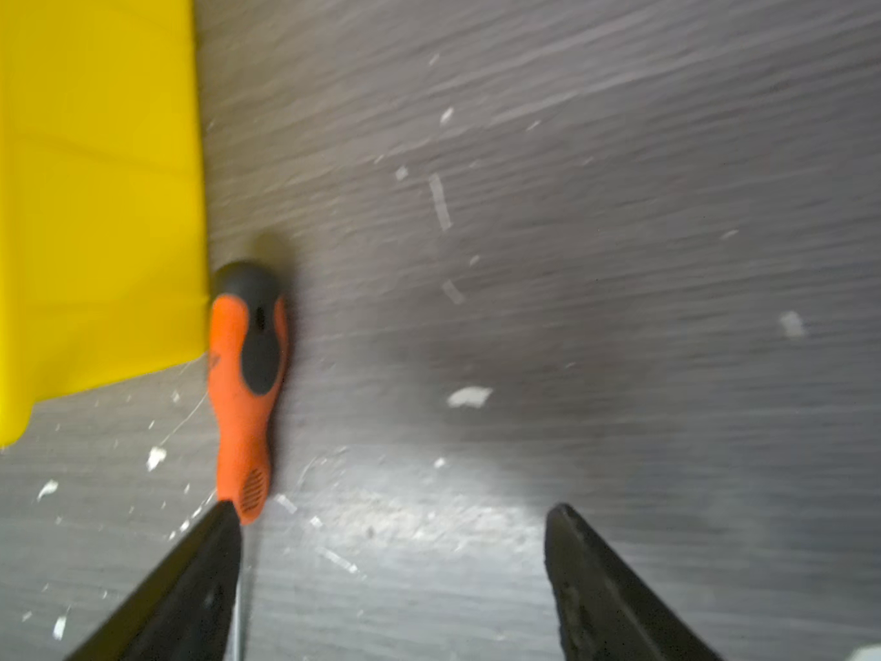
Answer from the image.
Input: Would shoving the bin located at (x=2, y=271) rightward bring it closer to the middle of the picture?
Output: yes
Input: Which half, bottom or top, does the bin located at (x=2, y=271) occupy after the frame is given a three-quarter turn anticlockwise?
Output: top
